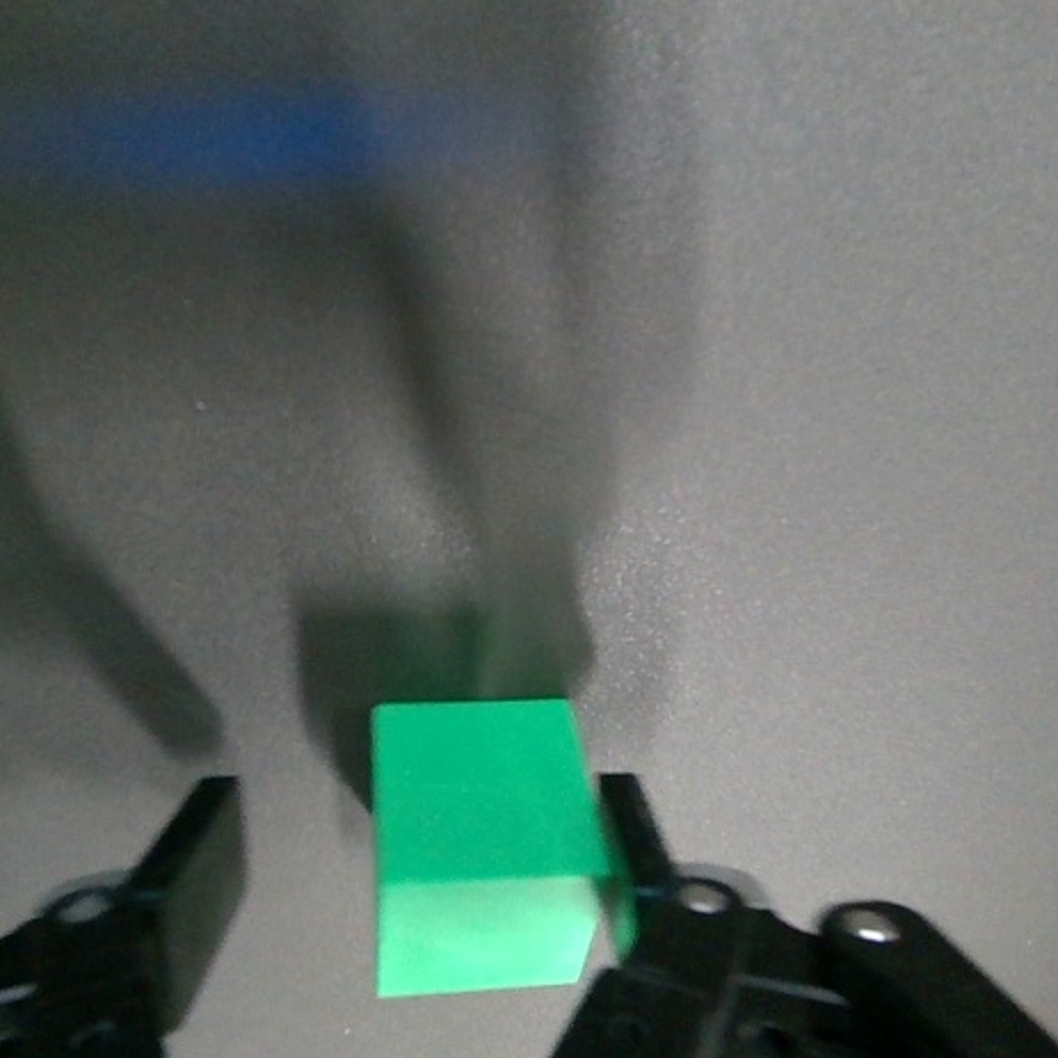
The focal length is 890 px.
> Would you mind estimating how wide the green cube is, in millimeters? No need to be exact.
36 mm
